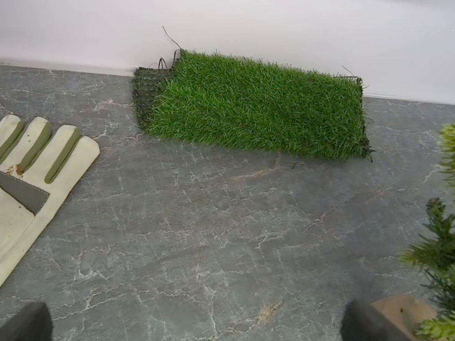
In a straight line, how far is the turf at pixel (x=241, y=103) from the fingertips? Tell me briefly.
The distance separating the turf at pixel (x=241, y=103) from the fingertips is 41.4cm.
